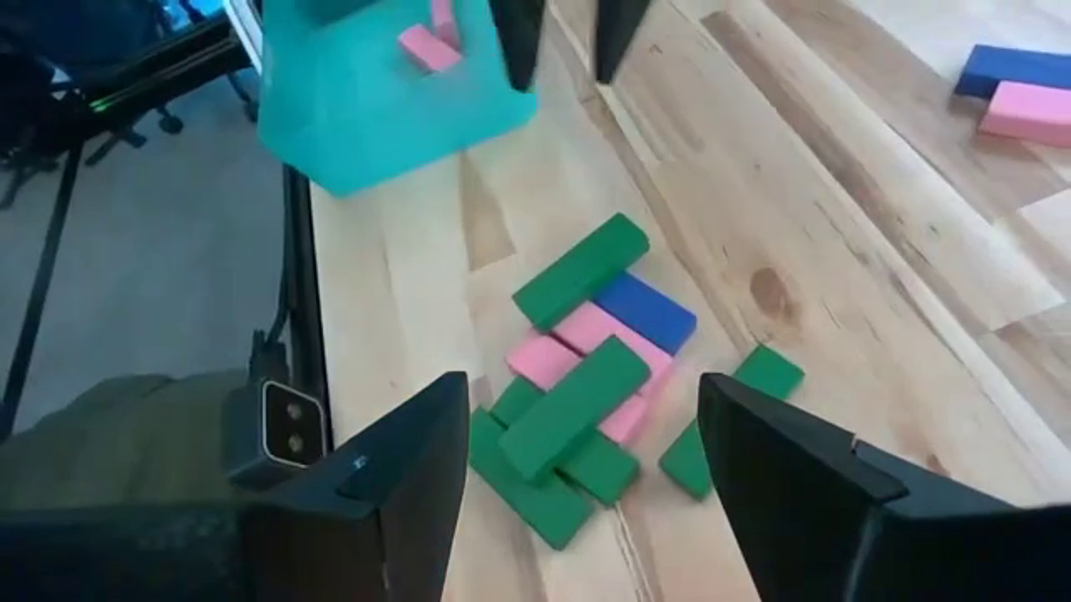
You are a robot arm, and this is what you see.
The blue block at (x=645, y=310) has a width of 24 mm.
Along its longest axis, the green block at (x=614, y=244) measures 74 mm.
The green block at (x=614, y=244) has a width of 25 mm.
The true length of the blue block at (x=645, y=310), not its pixel size, is 48 mm.
